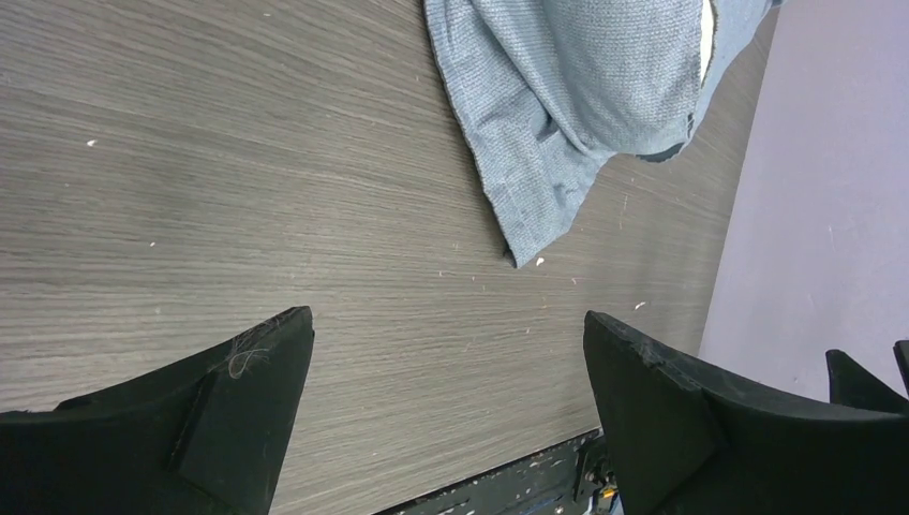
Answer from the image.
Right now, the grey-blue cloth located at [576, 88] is 24.6 cm from the gripper tips.
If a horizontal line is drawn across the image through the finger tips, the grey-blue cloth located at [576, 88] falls above it.
